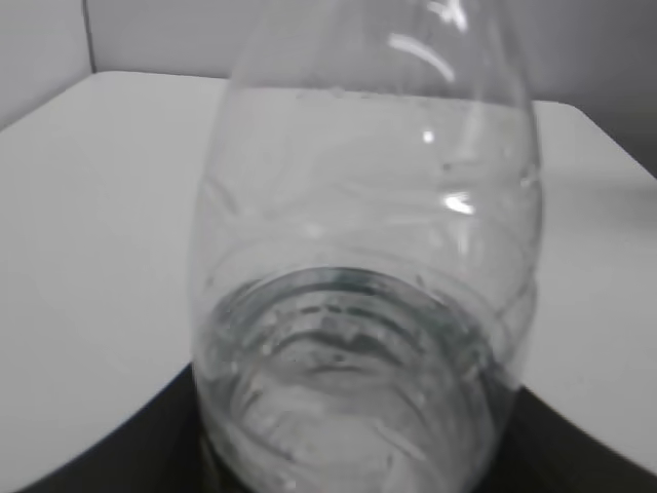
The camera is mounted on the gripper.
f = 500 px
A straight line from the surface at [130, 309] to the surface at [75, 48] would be 43 centimetres long.
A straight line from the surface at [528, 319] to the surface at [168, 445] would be 25 centimetres long.
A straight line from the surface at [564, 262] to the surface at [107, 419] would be 28 centimetres long.
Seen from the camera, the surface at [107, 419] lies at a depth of 22 centimetres.
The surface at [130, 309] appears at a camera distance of 28 centimetres.
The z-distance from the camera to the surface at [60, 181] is 39 centimetres.
